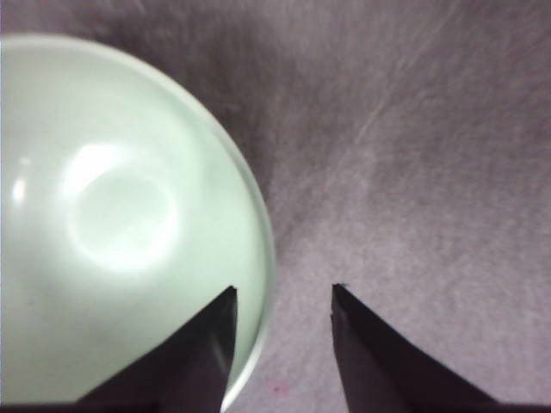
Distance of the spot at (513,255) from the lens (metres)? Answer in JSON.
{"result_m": 0.160}
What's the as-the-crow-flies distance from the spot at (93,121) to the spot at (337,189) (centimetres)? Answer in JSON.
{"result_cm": 9.8}
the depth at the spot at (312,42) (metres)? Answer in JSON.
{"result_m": 0.152}
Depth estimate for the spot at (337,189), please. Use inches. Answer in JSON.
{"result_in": 6.3}
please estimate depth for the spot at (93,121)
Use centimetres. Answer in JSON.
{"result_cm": 14.7}
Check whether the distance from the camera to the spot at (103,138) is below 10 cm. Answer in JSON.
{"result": false}
